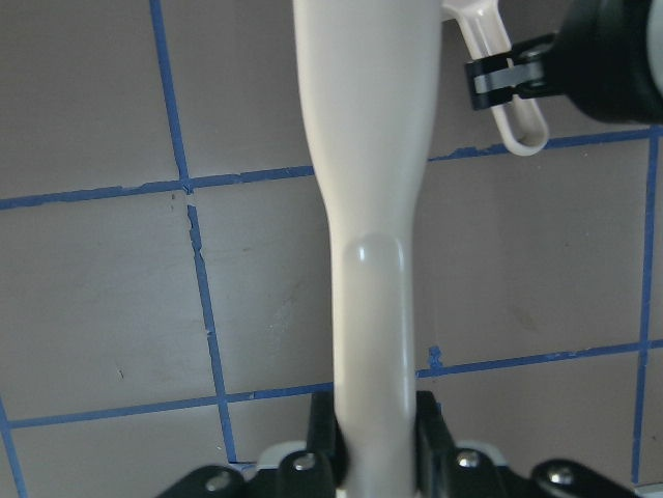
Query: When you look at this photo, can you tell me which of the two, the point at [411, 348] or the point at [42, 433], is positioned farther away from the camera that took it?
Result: From the camera's viewpoint, the farther of the point at [411, 348] and the point at [42, 433] is the point at [42, 433].
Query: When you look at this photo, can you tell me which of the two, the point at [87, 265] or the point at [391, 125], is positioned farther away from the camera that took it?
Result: From the camera's viewpoint, the farther of the point at [87, 265] and the point at [391, 125] is the point at [87, 265].
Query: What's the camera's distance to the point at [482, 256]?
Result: The z-distance from the camera to the point at [482, 256] is 20.4 inches.
